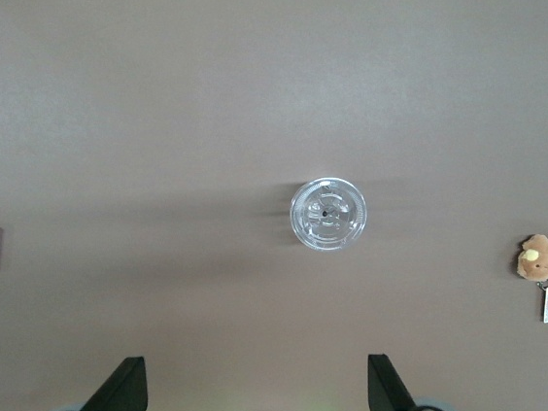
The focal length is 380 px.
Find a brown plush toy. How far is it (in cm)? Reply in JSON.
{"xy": [537, 261], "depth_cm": 61.4}
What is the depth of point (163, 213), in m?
0.629
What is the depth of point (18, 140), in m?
0.604
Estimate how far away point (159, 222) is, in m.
0.632
